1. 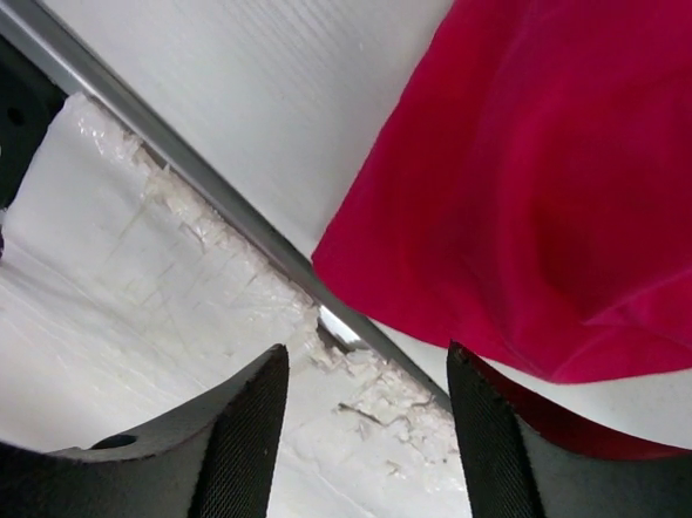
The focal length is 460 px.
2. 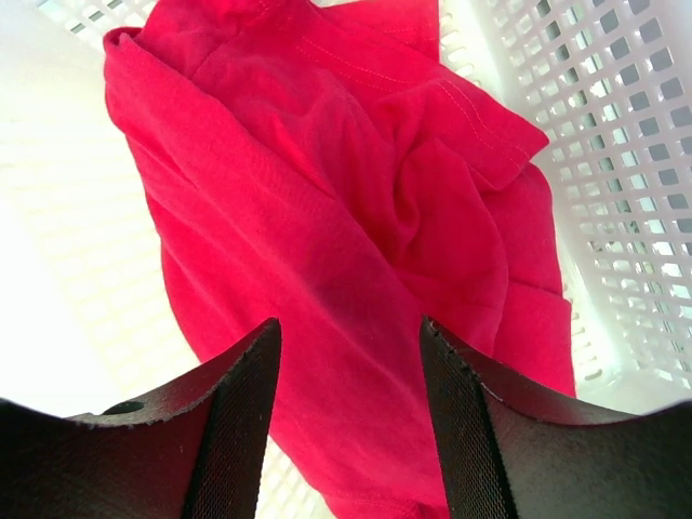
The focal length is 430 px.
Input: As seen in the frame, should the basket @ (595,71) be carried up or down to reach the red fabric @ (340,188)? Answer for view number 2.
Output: down
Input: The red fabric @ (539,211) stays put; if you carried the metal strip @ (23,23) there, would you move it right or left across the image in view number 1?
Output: right
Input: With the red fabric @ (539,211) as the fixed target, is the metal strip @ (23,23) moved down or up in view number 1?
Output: down
